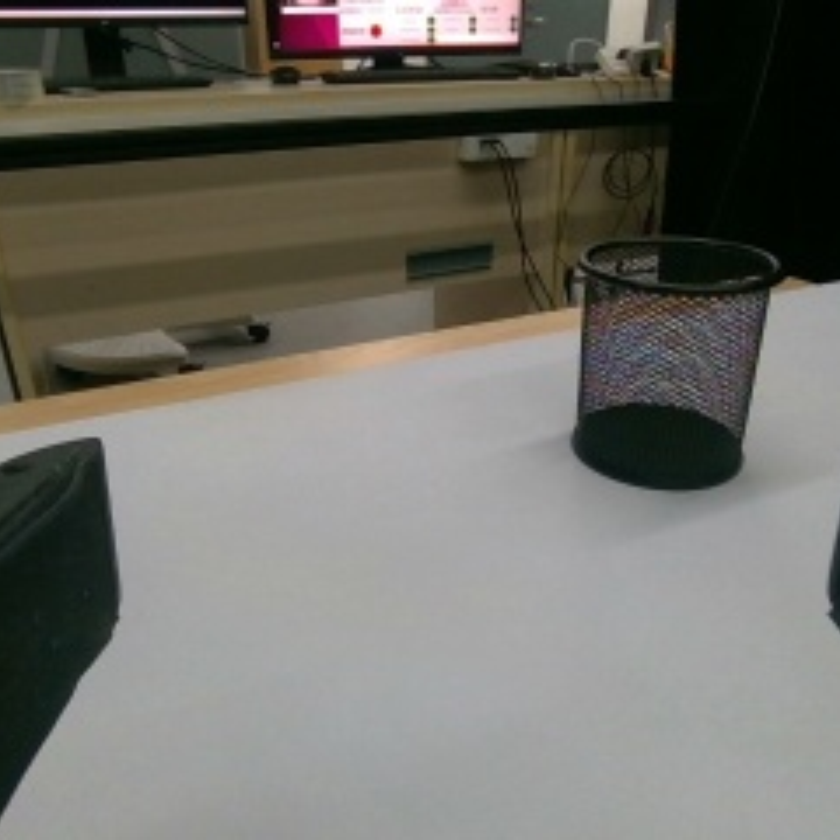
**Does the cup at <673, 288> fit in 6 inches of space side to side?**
Yes

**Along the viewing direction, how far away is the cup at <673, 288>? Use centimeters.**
31.3 centimeters

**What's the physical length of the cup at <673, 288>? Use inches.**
4.9 inches

